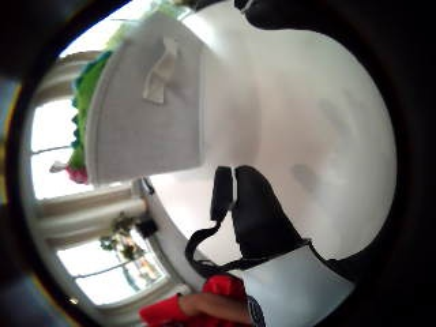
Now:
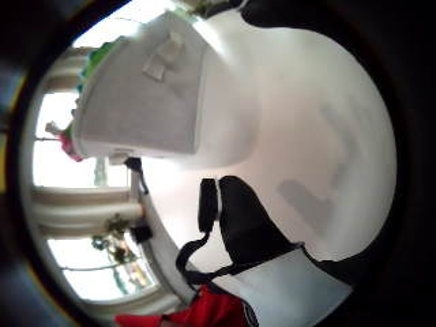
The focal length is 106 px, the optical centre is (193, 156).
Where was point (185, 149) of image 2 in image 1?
[192, 165]
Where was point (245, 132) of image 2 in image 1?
[246, 152]
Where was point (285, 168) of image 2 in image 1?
[277, 184]
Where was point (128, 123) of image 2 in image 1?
[142, 158]
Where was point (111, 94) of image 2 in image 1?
[118, 134]
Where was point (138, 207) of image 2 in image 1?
[141, 203]
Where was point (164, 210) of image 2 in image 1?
[174, 213]
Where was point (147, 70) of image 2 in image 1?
[148, 96]
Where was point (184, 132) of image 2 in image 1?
[190, 151]
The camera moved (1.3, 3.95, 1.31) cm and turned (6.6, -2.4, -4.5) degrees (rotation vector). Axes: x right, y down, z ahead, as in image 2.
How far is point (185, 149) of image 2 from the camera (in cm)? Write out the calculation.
Same point in image 1: (192, 165)
Lens distortion: small
Without the rotation = (192, 165) rotated by (-6.6, 2.4, 4.5) degrees = (195, 178)
Shift in y = 178 - 149 = 29 px
Pixels from centre = 178 - 156 = 22 px
Depth = (focal length × move down - pixels from centre × move ahead) / shift = (106 × 3.95 - 22 × 1.31) / 29 = (418.7 - 28.82) / 29 = 389.88 / 29 = 13.4 cm
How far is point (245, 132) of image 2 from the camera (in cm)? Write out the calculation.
Same point in image 1: (246, 152)
Lens distortion: too large to triangulate
Depth by eye ≈ 10.6 cm
